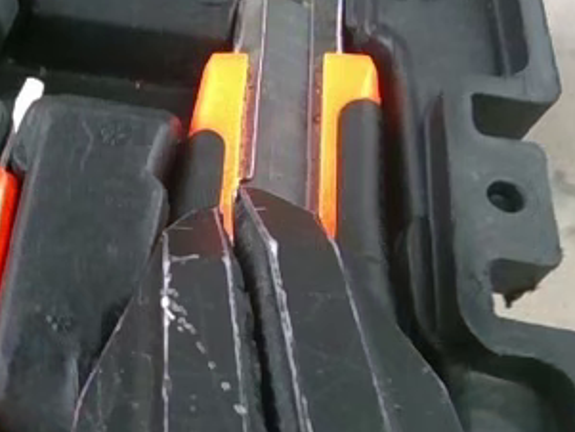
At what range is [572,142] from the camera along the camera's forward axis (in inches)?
5.79

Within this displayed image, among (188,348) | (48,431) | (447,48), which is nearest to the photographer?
(188,348)

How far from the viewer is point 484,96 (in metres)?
0.115

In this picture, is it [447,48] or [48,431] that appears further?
[447,48]

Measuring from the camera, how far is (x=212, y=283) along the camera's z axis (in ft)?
0.246

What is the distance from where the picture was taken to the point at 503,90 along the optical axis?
0.379 feet

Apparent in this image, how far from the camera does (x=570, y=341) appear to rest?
0.312 ft

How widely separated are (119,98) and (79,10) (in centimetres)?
1.6

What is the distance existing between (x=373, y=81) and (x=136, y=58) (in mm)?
40

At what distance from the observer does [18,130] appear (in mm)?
105

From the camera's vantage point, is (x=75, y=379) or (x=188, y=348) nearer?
(x=188, y=348)

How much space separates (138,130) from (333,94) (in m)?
0.030

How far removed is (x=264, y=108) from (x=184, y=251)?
0.037 m

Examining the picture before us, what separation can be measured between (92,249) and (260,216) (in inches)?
0.89

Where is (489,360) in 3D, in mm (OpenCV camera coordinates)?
(23, 17, 94)

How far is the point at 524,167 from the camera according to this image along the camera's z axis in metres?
0.108

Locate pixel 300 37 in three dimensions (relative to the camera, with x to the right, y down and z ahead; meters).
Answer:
(0.002, -0.029, 0.123)

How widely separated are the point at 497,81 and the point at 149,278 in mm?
65

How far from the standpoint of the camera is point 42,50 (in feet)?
0.412

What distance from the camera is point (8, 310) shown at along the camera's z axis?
0.089 m

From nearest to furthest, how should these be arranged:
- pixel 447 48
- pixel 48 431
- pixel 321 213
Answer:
pixel 48 431
pixel 321 213
pixel 447 48

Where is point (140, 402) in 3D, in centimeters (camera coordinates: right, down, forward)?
(-1.2, 1.5, 6.0)

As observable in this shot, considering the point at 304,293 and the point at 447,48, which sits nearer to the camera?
the point at 304,293
